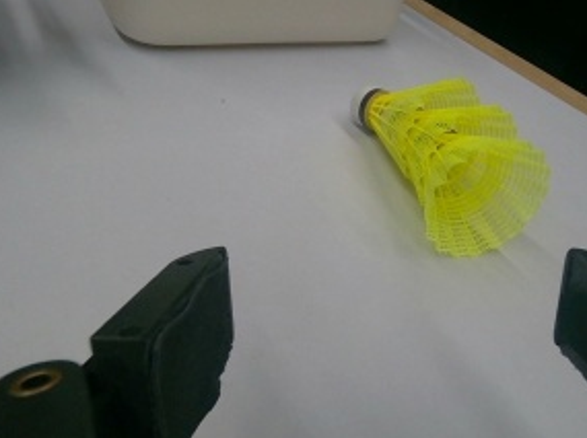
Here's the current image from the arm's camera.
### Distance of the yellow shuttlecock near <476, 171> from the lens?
It's roughly 23.7 centimeters from the lens.

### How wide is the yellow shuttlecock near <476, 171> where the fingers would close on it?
6.0 centimeters or so.

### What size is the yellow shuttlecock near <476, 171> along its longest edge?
About 9.7 centimeters, I think.

